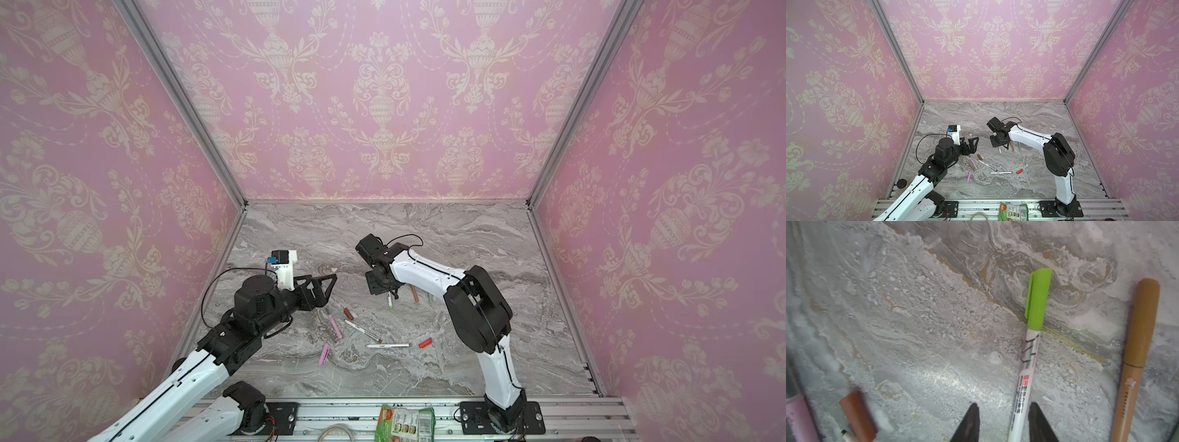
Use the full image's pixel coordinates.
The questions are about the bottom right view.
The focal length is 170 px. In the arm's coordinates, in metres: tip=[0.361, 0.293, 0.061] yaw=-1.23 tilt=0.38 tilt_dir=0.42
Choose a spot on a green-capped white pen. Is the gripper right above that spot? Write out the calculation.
Green-capped white pen: at (1028, 368)
Going straight down, the gripper lands at: (1004, 378)
Error right in the picture ≈ 0.019 m
Error up in the picture ≈ 0.009 m
Picture right, in the arm's axes = (cos(yaw), sin(yaw)) = (cos(-1.23), sin(-1.23)) = (0.334, -0.942)
Picture up, in the arm's axes = (-sin(yaw), cos(yaw)) = (0.942, 0.334)
Move = error right × picture right + error up × picture up = 0.019 × (0.334, -0.942) + 0.009 × (0.942, 0.334) = (0.015, -0.015) m
Target = tip + move = (0.361, 0.293) + (0.015, -0.015) = (0.376, 0.278) m
Length of the move = √(0.015² + (-0.015)²) = 0.021 m
Lined up (within 0.02 m)? 0.021 ≥ 0.02, so no
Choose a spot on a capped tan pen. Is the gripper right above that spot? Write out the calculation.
Capped tan pen: at (1133, 373)
Going straight down, the gripper lands at: (1004, 378)
Error right in the picture ≈ 0.094 m
Error up in the picture ≈ 0.010 m
Picture right, in the arm's axes = (cos(yaw), sin(yaw)) = (cos(-1.23), sin(-1.23)) = (0.334, -0.942)
Picture up, in the arm's axes = (-sin(yaw), cos(yaw)) = (0.942, 0.334)
Move = error right × picture right + error up × picture up = 0.094 × (0.334, -0.942) + 0.010 × (0.942, 0.334) = (0.041, -0.085) m
Target = tip + move = (0.361, 0.293) + (0.041, -0.085) = (0.402, 0.208) m
Length of the move = √(0.041² + (-0.085)²) = 0.094 m
Lined up (within 0.02 m)? 0.094 ≥ 0.02, so no
